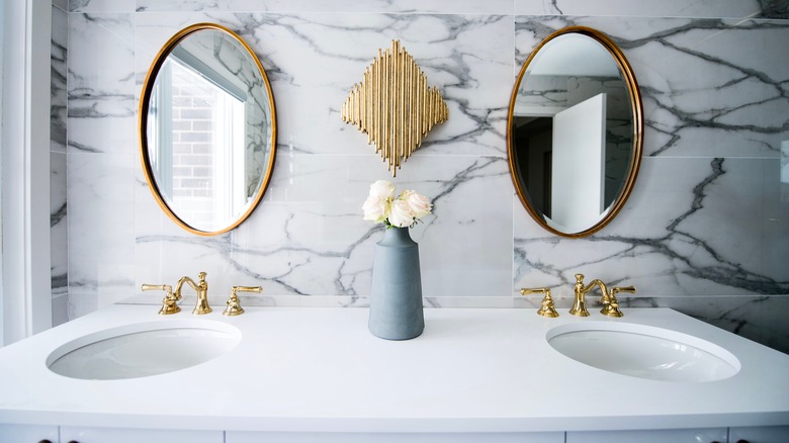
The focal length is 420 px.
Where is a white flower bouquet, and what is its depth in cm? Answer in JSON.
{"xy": [395, 205], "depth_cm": 113.0}
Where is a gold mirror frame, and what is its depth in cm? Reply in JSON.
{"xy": [144, 126], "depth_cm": 137.2}
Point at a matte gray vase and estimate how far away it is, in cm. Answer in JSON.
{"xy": [397, 287], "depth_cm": 113.9}
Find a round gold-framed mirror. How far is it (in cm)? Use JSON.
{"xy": [207, 128], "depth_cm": 136.0}
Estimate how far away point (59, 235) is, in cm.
136.7
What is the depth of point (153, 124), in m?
1.376
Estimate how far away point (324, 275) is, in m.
1.399
